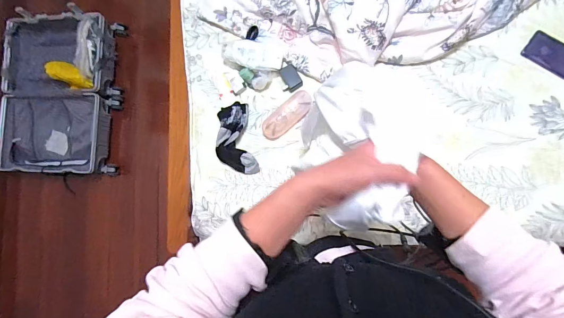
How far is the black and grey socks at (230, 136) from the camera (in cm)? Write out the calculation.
Endpoints: (234, 102), (248, 175)
Actual size ≈ 19.4 cm
Apparent size = √((248 − 234)² + (175 − 102)²) = 74 px
Focal length ≈ 320 px
Distance from the camera = focal length × actual size ÷ apparent size = 320 × 19.4 ÷ 74 = 83.9 cm
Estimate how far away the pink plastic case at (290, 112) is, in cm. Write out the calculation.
Endpoints: (263, 135), (310, 94)
Actual size ≈ 16.4 cm
Apparent size = √((310 − 263)² + (135 − 94)²) = 62 px
Distance from the camera = focal length × actual size ÷ apparent size = 320 × 16.4 ÷ 62 = 84.6 cm
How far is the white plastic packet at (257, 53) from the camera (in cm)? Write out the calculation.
Endpoints: (222, 50), (282, 60)
Actual size ≈ 16.3 cm
Apparent size = √((282 − 222)² + (60 − 50)²) = 61 px
Distance from the camera = focal length × actual size ÷ apparent size = 320 × 16.3 ÷ 61 = 85.5 cm
